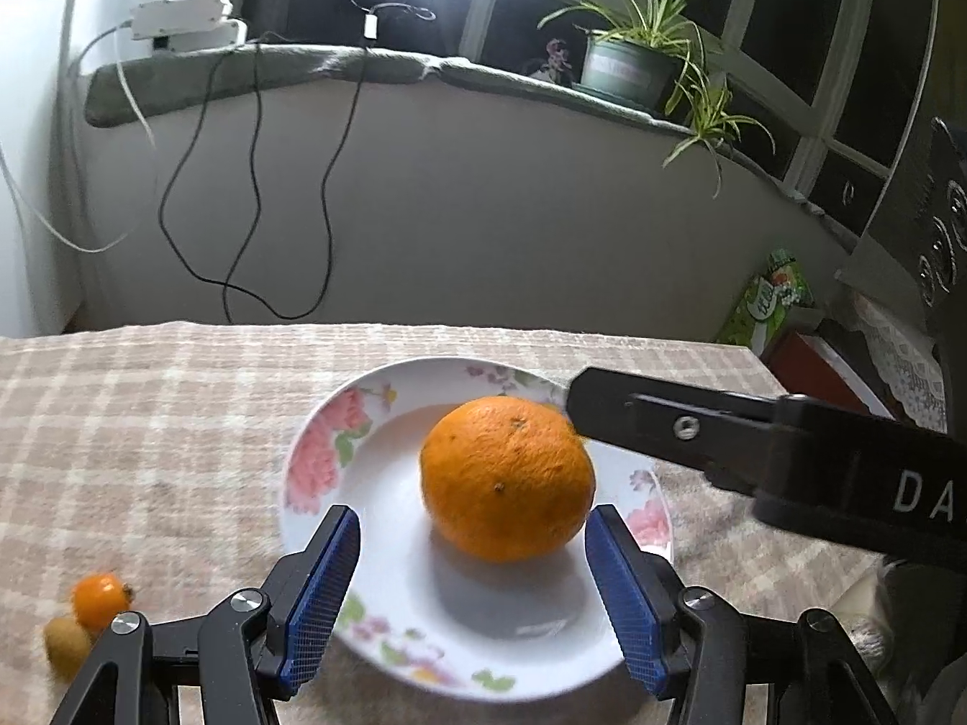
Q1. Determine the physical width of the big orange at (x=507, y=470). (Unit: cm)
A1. 6.8 cm

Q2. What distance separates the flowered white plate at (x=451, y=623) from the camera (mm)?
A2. 162 mm

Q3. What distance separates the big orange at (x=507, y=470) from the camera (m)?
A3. 0.160 m

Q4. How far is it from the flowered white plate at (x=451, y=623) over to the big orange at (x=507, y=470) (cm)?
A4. 6.8 cm

